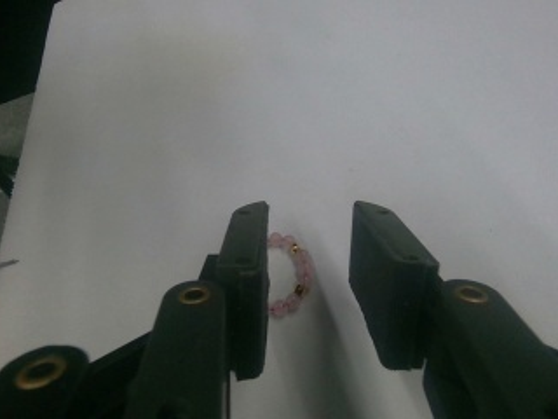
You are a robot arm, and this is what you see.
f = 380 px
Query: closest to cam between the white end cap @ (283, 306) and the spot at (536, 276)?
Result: There isn't a white end cap in this view.
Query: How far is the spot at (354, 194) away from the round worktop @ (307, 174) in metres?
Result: I don't see the round worktop anywhere in the frame.
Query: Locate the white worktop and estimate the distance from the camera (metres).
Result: (387, 105), 0.166 m
